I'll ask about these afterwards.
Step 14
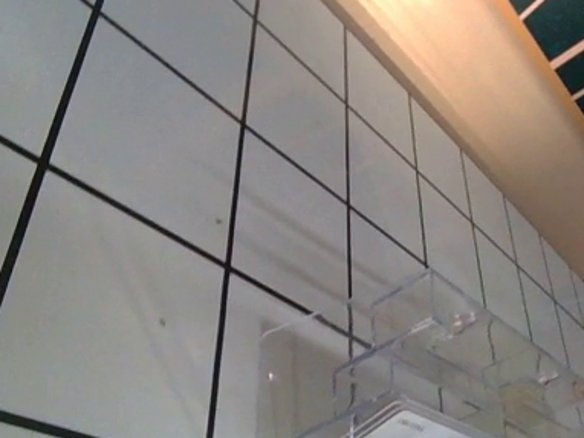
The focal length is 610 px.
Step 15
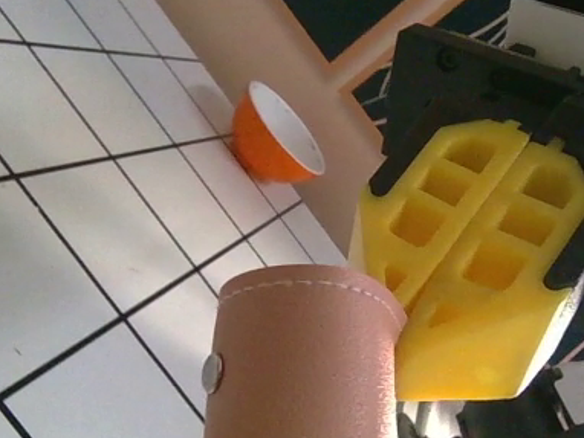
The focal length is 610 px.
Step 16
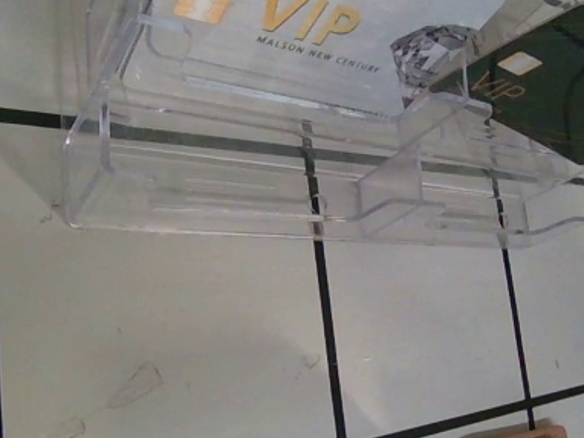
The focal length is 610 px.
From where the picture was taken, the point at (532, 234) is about 27.0 centimeters away.
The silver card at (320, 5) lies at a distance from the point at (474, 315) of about 14.3 centimeters.
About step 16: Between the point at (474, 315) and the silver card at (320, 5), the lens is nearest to the silver card at (320, 5).
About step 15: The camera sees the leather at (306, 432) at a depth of 8.2 centimeters.
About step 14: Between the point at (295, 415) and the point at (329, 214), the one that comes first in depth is the point at (295, 415).
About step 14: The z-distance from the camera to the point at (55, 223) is 23.6 centimeters.
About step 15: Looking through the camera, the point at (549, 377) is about 40.7 centimeters away.
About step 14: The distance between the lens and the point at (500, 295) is 57.5 centimeters.
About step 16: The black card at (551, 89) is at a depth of 19.1 centimeters.
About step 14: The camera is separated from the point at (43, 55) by 26.6 centimeters.
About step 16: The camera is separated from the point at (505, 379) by 23.8 centimeters.
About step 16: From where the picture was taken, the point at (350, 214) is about 21.0 centimeters away.
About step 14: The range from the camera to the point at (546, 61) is 61.0 centimeters.
